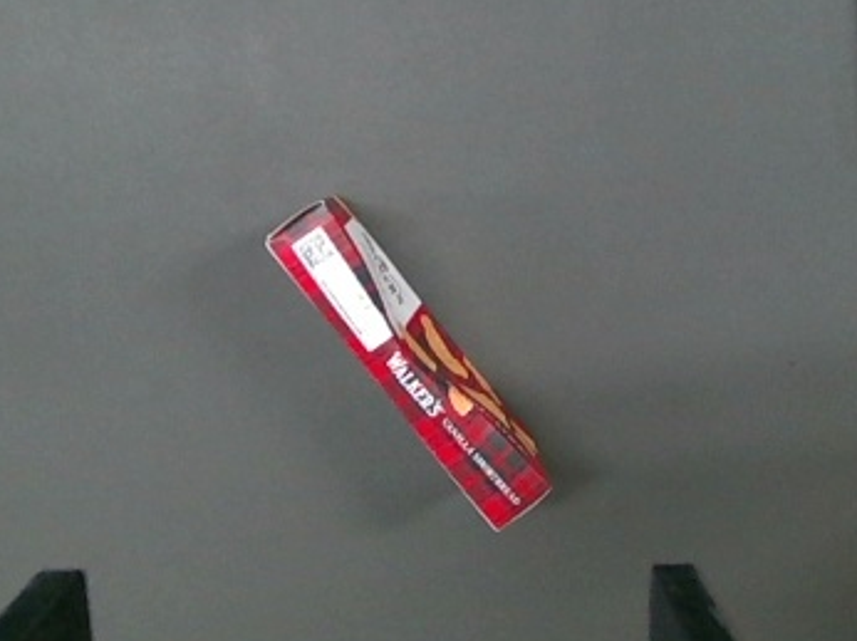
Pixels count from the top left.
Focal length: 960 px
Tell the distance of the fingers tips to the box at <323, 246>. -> Looks like 37.3 cm.
